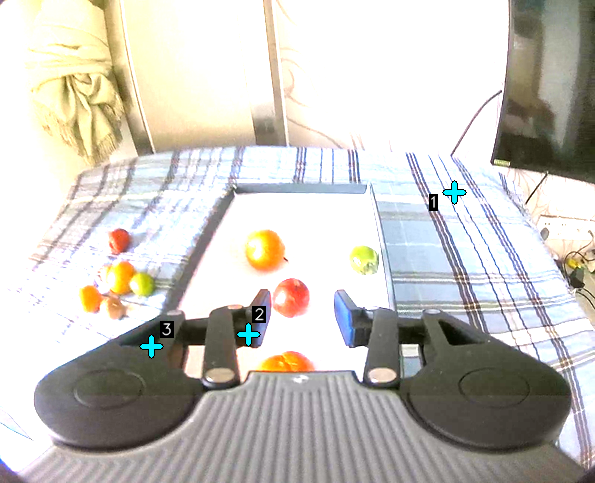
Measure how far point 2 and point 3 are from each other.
3.4 cm.

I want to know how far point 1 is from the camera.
36.0 cm.

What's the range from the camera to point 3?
6.7 cm.

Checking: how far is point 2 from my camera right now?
8.9 cm.

